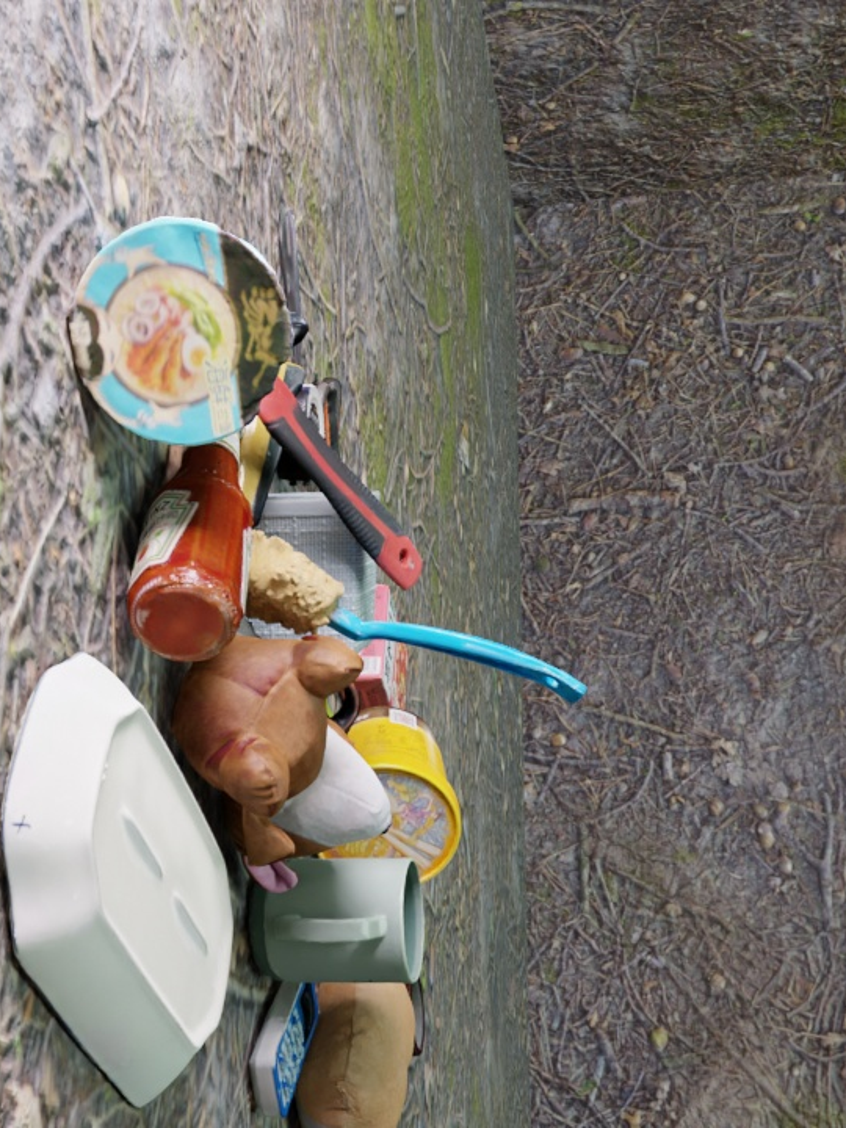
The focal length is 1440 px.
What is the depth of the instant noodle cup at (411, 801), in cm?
116.6
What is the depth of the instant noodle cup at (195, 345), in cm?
75.5
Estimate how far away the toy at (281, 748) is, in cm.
87.1
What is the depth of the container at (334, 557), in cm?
99.6
